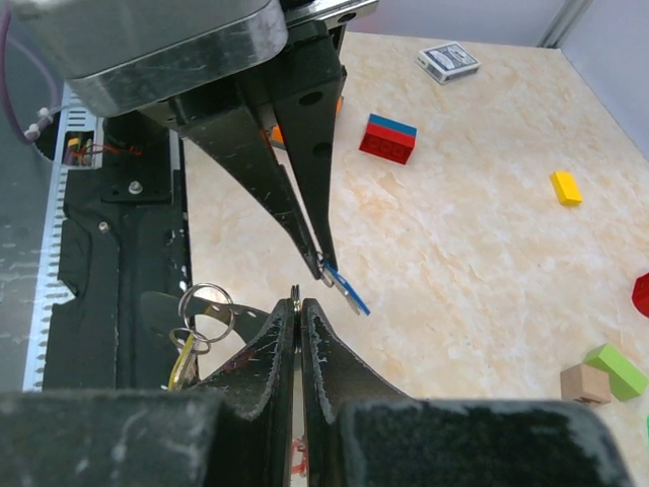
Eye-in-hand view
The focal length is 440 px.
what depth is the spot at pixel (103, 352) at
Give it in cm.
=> About 35.5 centimetres.
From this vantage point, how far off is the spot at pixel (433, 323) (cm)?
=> About 44.9 centimetres.
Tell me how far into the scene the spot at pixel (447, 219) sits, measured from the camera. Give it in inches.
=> About 21.0 inches.
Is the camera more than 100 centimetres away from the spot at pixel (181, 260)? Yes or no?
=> No.
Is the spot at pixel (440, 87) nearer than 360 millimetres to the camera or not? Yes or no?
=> No.
